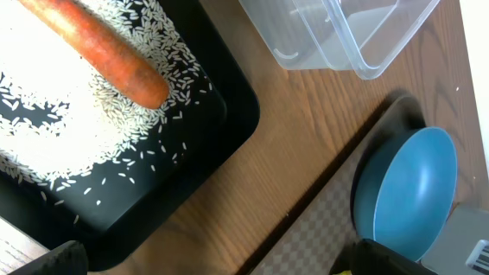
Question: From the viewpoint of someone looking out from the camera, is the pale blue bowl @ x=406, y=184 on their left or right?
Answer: right

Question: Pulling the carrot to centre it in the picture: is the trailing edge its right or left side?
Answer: left

